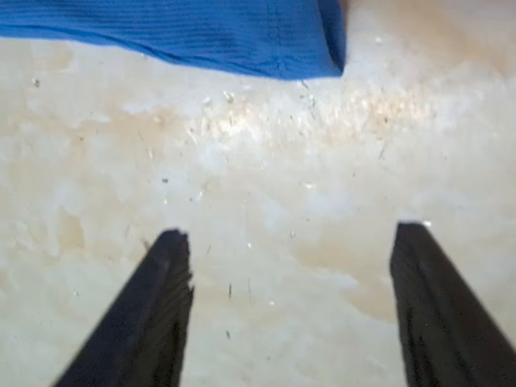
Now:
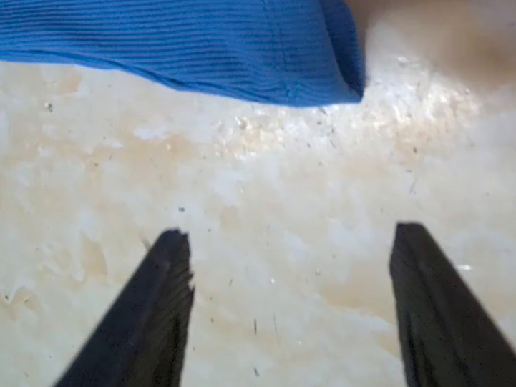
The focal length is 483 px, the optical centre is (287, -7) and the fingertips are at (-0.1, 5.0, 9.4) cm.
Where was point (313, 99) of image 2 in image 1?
[301, 73]
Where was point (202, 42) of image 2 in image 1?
[200, 20]
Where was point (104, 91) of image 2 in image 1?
[95, 68]
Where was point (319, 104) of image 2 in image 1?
[305, 77]
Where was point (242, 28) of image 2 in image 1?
[240, 7]
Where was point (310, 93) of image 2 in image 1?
[299, 66]
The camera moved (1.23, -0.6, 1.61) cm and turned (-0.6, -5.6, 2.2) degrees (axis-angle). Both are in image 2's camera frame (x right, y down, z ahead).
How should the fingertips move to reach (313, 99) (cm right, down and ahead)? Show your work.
Match in image 1: (301, 73)
Lens distortion: small
With the camera's turn undone = (301, 73) rotated by (0.6, 5.6, -2.2) degrees = (351, 67)
Parallax in x = 351 − 313 = 38 px
Pixels from centre = 351 − 287 = 64 px
Depth = (focal length × move right − pixels from centre × move ahead) / parallax = (483 × 1.23 − 64 × 1.61) / 38 = (594.09 − 103.04) / 38 = 491.05 / 38 = 12.9 cm
Right of the camera = (x − centre x) × depth / focal length = (313 − 287) × 12.9 / 483 = 0.7 cm
Down from the camera = (y − centre y) × depth / focal length = (99 − (-7)) × 12.9 / 483 = 2.8 cm
Offset = (right, down, depth) − fingertips = (0.7, 2.8, 12.9) − (-0.1, 5.0, 9.4) = (0.8, -2.2, 3.5) cm
Between the fingers? no
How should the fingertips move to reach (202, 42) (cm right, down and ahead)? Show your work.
Match in image 1: (200, 20)
Lens distortion: small
With the camera's turn undone = (200, 20) rotated by (0.6, 5.6, -2.2) degrees = (249, 17)
Parallax in x = 249 − 202 = 47 px
Pixels from centre = 249 − 287 = -38 px
Depth = (focal length × move right − pixels from centre × move ahead) / parallax = (483 × 1.23 − (-38) × 1.61) / 47 = (594.09 − (-61.18)) / 47 = 655.27 / 47 = 13.9 cm
Right of the camera = (x − centre x) × depth / focal length = (202 − 287) × 13.9 / 483 = -2.4 cm
Down from the camera = (y − centre y) × depth / focal length = (42 − (-7)) × 13.9 / 483 = 1.4 cm
Offset = (right, down, depth) − fingertips = (-2.4, 1.4, 13.9) − (-0.1, 5.0, 9.4) = (-2.3, -3.6, 4.5) cm
Between the fingers? no
